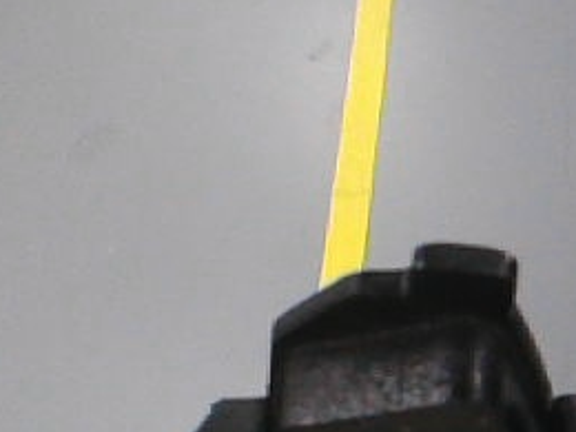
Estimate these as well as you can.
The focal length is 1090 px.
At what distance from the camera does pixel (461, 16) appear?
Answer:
approx. 1.55 meters
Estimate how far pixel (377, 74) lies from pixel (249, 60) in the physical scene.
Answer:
approx. 0.20 meters
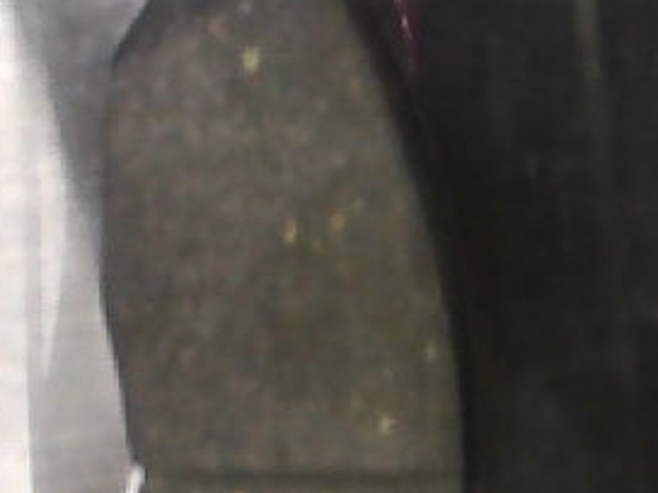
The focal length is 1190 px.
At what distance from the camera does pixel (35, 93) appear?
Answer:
approx. 0.12 meters
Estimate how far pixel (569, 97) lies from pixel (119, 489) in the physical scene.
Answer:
approx. 0.06 meters
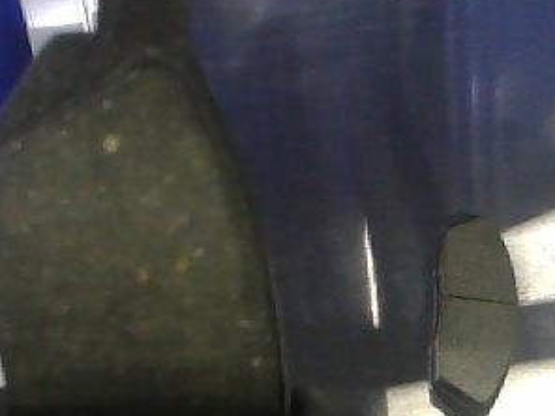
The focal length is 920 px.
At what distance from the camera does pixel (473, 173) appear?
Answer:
approx. 0.49 meters
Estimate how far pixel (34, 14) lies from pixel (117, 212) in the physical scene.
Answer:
approx. 0.63 meters
